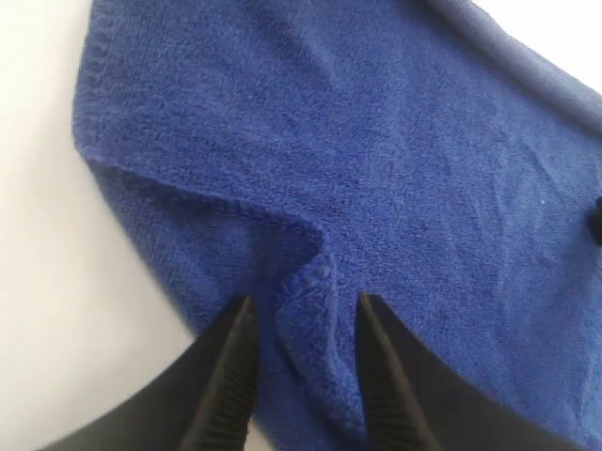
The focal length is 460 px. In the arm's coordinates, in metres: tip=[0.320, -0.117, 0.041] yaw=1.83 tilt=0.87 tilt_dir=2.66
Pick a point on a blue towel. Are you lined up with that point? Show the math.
Blue towel: at (302, 154)
Going straight down, the gripper lands at: (268, 327)
Error right in the picture ≈ 0.016 m
Error up in the picture ≈ 0.058 m
Picture right, in the arm's axes = (cos(yaw), sin(yaw)) = (cos(1.83), sin(1.83)) = (-0.256, 0.967)
Picture up, in the arm's axes = (-sin(yaw), cos(yaw)) = (-0.967, -0.256)
Move = error right × picture right + error up × picture up = 0.016 × (-0.256, 0.967) + 0.058 × (-0.967, -0.256) = (-0.060, 0.001) m
Target = tip + move = (0.320, -0.117) + (-0.060, 0.001) = (0.260, -0.116) m
Length of the move = √((-0.060)² + 0.001²) = 0.060 m
Lined up (within 0.02 m)? 0.060 ≥ 0.02, so no
